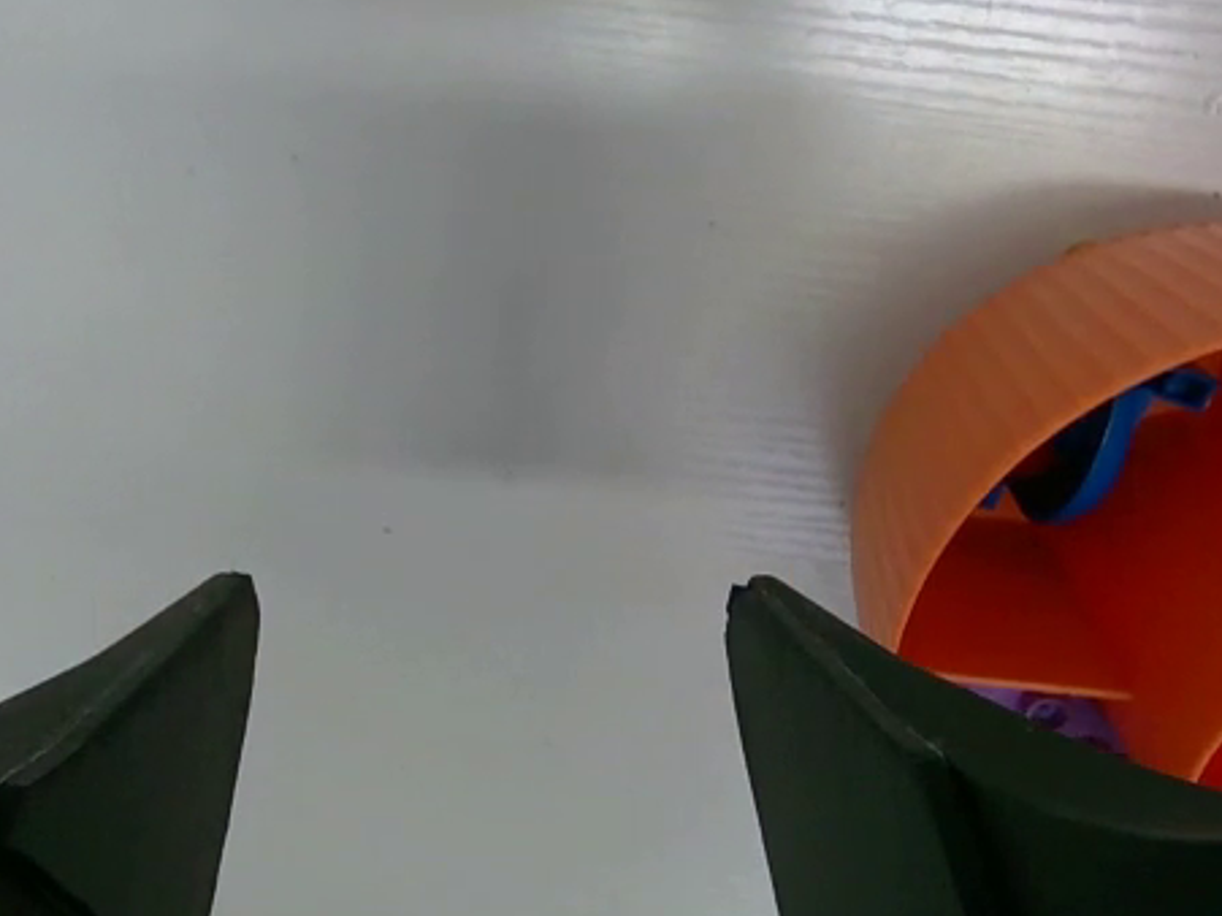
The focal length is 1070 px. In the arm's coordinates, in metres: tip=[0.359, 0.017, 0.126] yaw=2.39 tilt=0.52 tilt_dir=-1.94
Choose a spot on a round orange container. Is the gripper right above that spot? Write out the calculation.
Round orange container: pixel (1190, 602)
Going straight down, the gripper lands at: (608, 326)
Error right in the picture ~ 0.113 m
Error up in the picture ~ -0.019 m
Picture right, in the arm's axes = (cos(yaw), sin(yaw)) = (cos(2.39), sin(2.39)) = (-0.731, 0.683)
Picture up, in the arm's axes = (-sin(yaw), cos(yaw)) = (-0.683, -0.731)
Move = error right * picture right + error up * picture up = 0.113 * (-0.731, 0.683) + (-0.019) * (-0.683, -0.731) = (-0.070, 0.091) m
Goal = tip + move = (0.359, 0.017) + (-0.070, 0.091) = (0.289, 0.108) m
Distance to move = sqrt((-0.070)**2 + 0.091**2) = 0.115 m
Lined up (within 0.02 m)? 0.115 >= 0.02, so no
